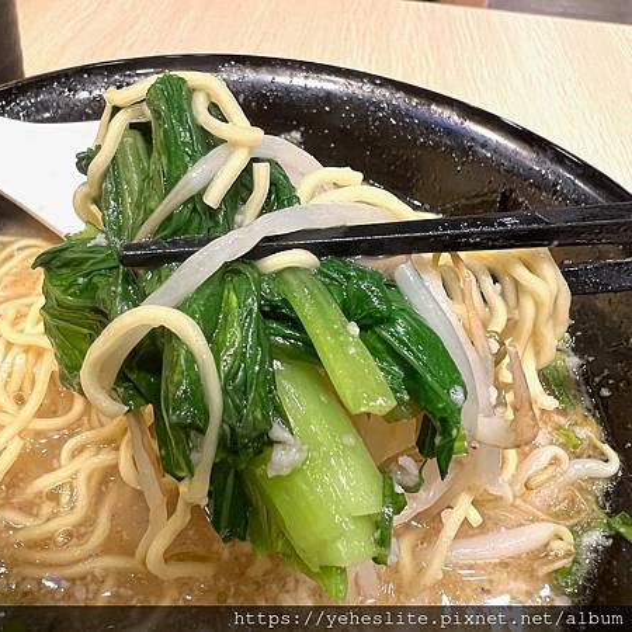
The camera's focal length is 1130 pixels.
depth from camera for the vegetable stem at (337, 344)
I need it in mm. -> 218 mm from the camera.
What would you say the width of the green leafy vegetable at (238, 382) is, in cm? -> Roughly 2.1 cm.
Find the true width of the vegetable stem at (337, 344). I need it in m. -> About 0.008 m across.
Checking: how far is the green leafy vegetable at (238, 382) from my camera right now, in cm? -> Roughly 21.4 cm from the viewpoint.
